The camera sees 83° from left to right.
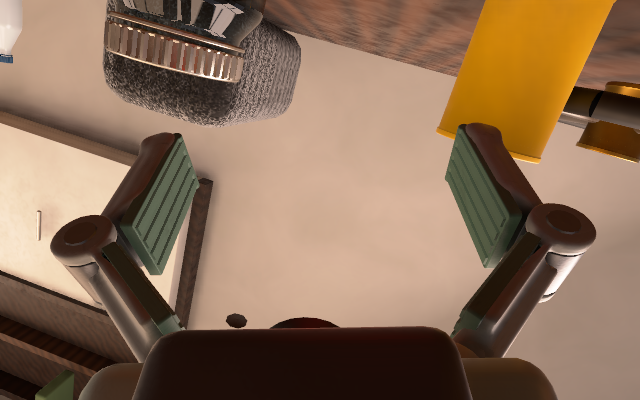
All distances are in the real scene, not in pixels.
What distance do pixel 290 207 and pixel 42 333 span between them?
136.4 cm

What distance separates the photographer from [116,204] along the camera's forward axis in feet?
0.33

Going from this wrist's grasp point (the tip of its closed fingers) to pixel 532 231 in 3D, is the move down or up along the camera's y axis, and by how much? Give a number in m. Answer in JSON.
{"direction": "down", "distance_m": 0.025}

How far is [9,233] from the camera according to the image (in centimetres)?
149.1

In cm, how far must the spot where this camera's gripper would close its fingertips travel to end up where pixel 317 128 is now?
113.2

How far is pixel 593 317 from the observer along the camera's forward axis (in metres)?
1.23

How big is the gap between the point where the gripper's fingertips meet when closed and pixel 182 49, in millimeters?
71

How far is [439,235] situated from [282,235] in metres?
0.57

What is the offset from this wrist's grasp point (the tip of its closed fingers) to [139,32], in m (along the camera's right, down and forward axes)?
(-0.071, -0.049, 0.007)

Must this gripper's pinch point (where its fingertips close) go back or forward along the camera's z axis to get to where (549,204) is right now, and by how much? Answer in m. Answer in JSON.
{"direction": "back", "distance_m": 0.041}

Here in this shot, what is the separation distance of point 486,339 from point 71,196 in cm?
162.8

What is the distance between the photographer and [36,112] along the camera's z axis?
1.45m

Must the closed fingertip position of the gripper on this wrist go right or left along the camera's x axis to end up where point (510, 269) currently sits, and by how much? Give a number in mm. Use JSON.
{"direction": "right", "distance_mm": 43}

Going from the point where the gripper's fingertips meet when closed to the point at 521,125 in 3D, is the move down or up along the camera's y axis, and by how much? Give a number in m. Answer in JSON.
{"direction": "up", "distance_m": 0.022}

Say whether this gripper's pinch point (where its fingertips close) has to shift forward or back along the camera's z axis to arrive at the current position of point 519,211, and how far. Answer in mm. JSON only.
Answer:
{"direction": "back", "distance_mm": 41}

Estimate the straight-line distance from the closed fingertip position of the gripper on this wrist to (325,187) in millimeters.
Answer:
1161

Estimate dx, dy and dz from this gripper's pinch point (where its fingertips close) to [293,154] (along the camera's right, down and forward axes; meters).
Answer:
(-0.094, -0.144, 1.151)

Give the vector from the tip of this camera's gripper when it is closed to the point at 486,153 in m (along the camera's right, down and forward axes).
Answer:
(0.051, 0.002, -0.024)

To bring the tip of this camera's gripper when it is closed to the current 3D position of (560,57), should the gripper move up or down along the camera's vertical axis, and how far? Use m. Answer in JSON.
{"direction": "up", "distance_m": 0.053}

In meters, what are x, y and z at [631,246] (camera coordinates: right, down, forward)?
(0.984, 0.147, 1.150)
